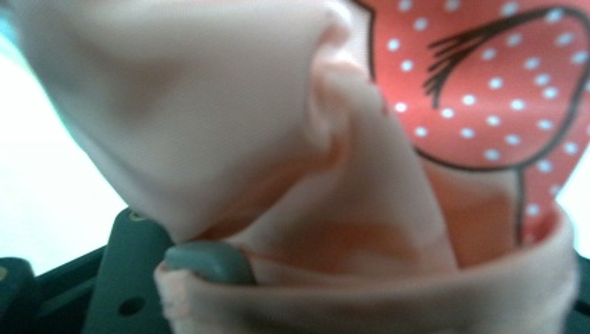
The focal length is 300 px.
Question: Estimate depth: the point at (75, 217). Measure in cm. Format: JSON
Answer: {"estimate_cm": 26.2}

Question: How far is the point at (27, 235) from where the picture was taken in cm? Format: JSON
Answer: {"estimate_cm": 25.8}

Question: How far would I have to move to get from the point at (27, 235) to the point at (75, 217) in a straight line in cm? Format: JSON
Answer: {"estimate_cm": 4.2}

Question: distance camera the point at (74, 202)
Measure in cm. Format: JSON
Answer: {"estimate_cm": 26.6}

